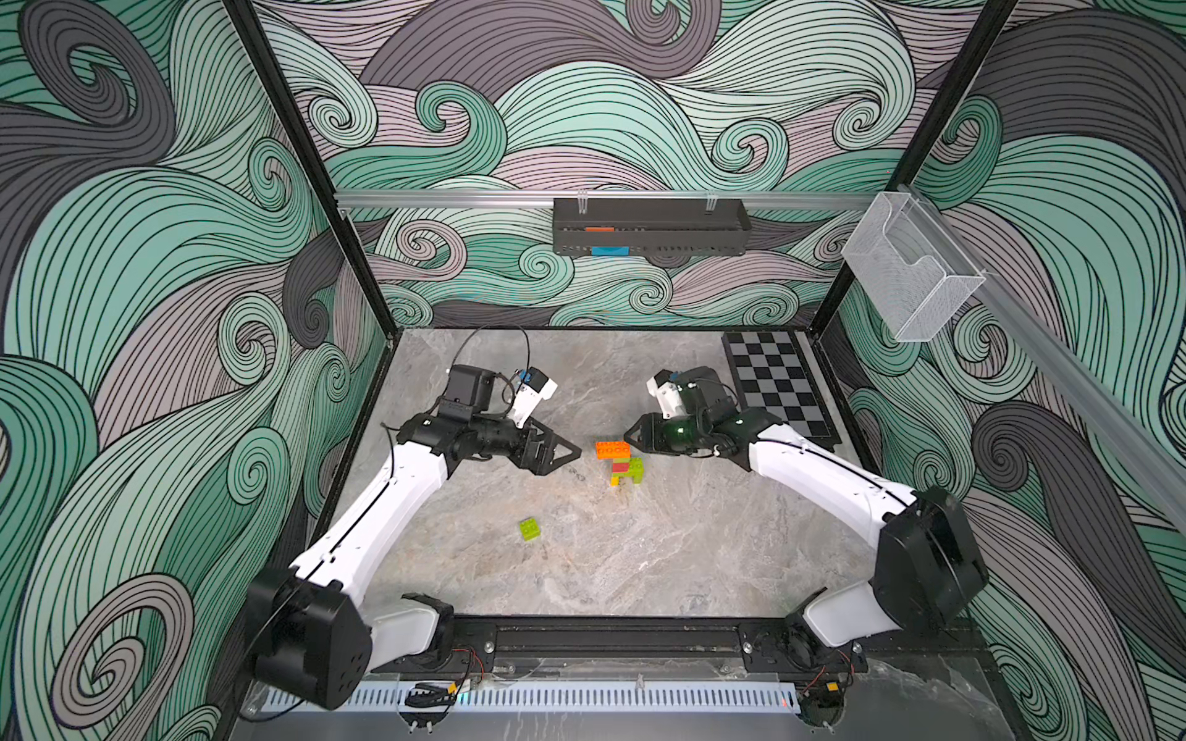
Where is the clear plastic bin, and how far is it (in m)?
(907, 266), 0.806 m
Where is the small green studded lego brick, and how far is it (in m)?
(529, 530), 0.871 m
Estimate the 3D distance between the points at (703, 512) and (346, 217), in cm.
100.0
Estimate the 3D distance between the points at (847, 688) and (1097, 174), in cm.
81.6
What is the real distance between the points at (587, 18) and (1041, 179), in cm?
74.0
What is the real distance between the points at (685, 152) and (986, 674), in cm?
105.3
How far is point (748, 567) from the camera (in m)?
0.84
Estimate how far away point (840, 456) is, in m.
0.99
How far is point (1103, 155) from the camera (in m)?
0.59
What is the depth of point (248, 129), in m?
0.75
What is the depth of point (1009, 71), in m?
0.72
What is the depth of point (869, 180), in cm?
95.3
